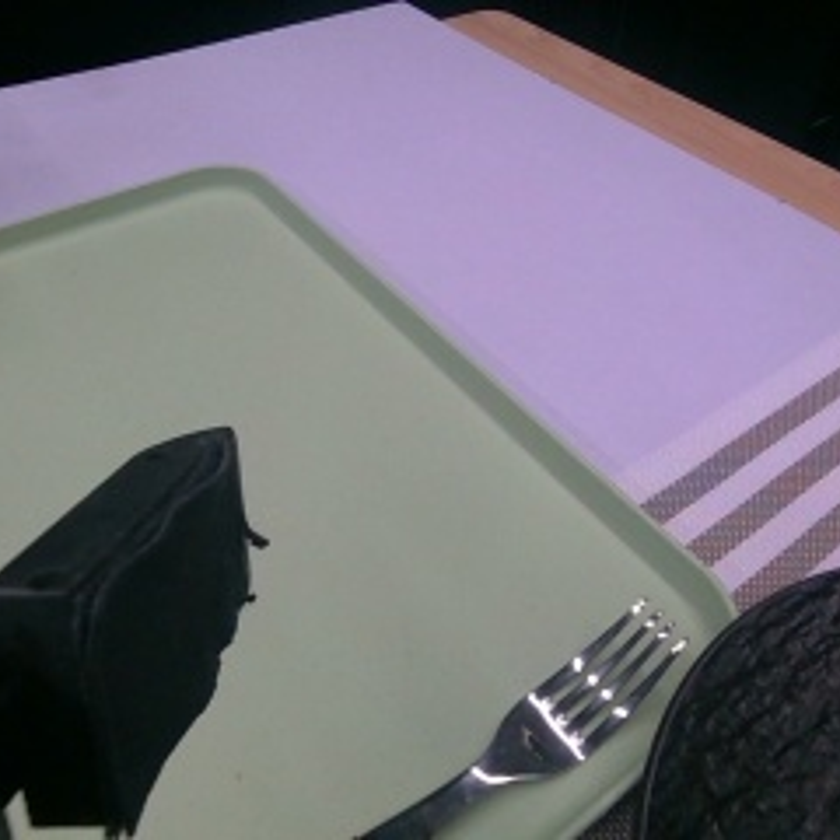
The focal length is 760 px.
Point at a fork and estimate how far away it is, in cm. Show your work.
Position in the image: (572, 712)
Edge pixels: (505, 717), (553, 773)
Apparent size = sqrt((553 - 505)^2 + (773 - 717)^2) = 74 px
Actual size ≈ 2.0 cm
Distance = focal length * actual size / apparent size = 760 * 2.0 / 74 = 20.5 cm
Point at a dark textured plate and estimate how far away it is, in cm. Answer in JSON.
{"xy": [810, 743], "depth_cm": 21.0}
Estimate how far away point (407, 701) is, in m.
0.227
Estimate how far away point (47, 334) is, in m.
0.340
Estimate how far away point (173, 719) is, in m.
0.072
